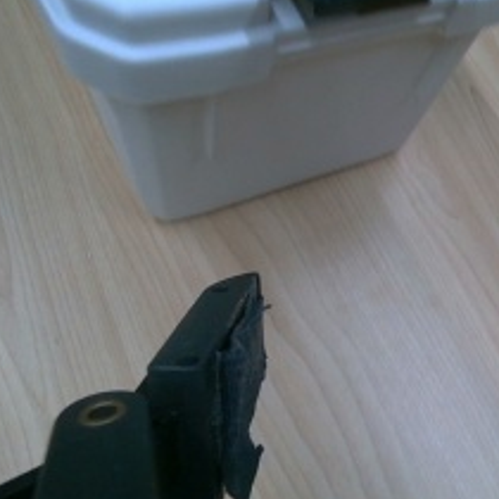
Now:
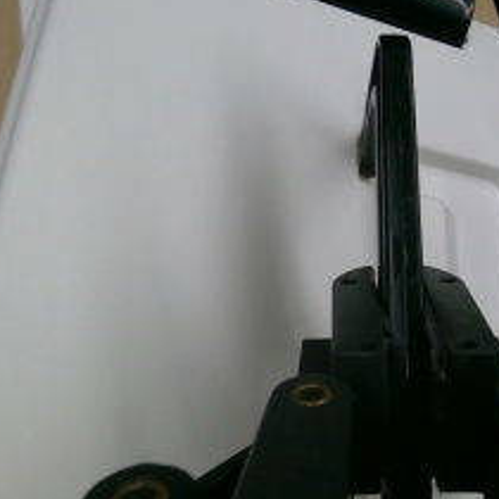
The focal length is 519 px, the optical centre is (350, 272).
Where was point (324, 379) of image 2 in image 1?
on the gripper
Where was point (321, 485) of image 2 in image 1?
on the gripper
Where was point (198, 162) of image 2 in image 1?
out of view
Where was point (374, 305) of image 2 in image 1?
on the gripper
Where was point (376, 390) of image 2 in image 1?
on the gripper
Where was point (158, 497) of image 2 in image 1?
on the gripper
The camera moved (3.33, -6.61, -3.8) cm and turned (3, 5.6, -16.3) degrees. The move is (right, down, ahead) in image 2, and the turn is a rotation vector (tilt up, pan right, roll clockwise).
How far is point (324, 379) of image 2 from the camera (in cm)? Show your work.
Match in image 1: it moves with the camera, so can't triangulate
Depth ≈ 7.3 cm
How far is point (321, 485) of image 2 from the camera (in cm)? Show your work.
Match in image 1: it moves with the camera, so can't triangulate
Depth ≈ 5.4 cm
